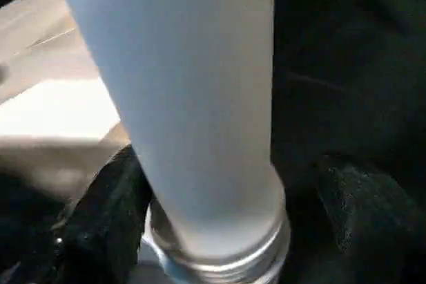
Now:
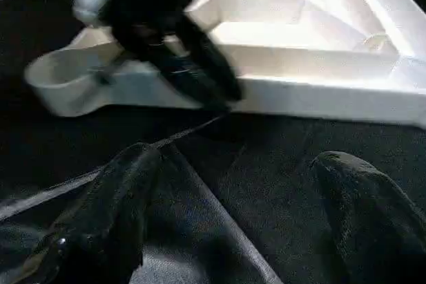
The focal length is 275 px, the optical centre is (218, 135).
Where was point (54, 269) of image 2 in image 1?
on the gripper
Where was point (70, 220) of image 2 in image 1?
on the gripper
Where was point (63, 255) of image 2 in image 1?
on the gripper
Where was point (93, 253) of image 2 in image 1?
on the gripper
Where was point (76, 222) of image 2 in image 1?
on the gripper
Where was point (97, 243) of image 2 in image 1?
on the gripper
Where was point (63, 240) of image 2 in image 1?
on the gripper
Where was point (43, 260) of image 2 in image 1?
on the gripper
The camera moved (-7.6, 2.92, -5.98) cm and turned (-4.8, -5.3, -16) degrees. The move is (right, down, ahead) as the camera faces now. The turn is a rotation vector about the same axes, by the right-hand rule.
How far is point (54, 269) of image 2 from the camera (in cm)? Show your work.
Match in image 1: it moves with the camera, so can't triangulate
Estimated depth: about 5.2 cm
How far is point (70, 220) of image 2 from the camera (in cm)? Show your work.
Match in image 1: it moves with the camera, so can't triangulate
Estimated depth: about 6.3 cm
